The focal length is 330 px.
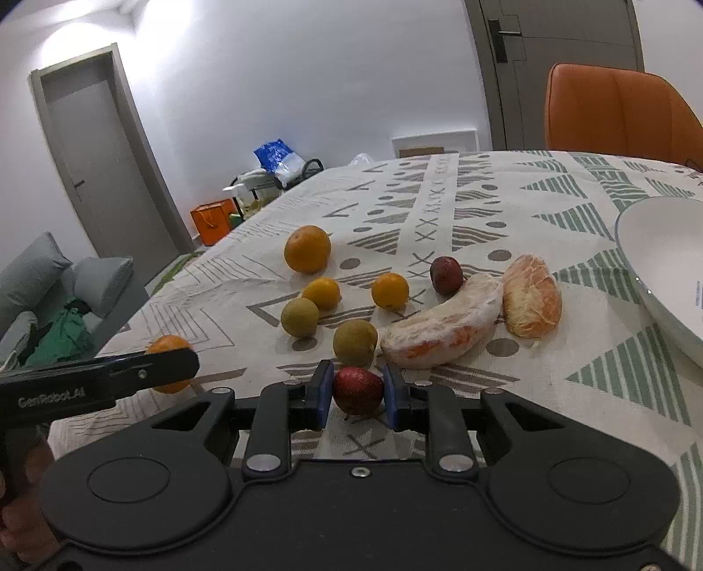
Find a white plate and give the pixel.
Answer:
(659, 272)

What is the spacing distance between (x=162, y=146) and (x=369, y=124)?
175.8 cm

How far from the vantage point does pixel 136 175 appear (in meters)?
2.079

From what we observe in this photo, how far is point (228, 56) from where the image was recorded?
5.219ft

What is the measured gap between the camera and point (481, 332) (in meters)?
0.168

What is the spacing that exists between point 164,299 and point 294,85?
1788mm

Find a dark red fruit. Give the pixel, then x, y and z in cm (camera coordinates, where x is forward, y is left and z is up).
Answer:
(446, 275), at (21.3, -5.7, 1.0)

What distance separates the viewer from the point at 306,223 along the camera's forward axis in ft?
1.259

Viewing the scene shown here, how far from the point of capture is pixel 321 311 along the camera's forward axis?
240 mm

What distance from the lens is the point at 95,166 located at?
1.724 metres

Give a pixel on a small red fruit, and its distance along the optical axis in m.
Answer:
(357, 389), 0.122 m

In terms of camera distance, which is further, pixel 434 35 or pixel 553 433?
pixel 434 35

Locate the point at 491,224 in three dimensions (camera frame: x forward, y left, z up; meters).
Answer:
(0.274, -0.117, 0.058)

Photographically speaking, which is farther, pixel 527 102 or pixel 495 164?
pixel 527 102

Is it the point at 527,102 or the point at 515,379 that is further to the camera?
the point at 527,102

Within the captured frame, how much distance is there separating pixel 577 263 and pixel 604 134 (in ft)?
1.946

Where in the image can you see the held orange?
(165, 347)

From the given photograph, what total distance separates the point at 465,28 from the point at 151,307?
1.683 meters

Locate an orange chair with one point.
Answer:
(615, 114)

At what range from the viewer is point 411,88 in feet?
4.744

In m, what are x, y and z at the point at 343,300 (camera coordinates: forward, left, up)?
(0.245, 0.013, -0.008)

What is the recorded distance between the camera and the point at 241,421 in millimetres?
87
